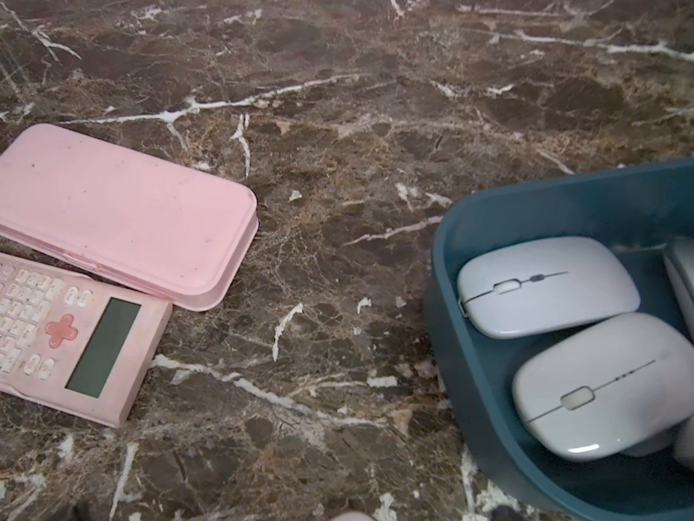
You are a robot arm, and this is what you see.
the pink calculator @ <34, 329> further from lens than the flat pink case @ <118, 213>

nope

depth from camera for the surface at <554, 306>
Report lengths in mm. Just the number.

267

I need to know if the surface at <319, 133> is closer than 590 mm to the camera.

yep

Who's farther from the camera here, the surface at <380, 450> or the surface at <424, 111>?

surface at <424, 111>

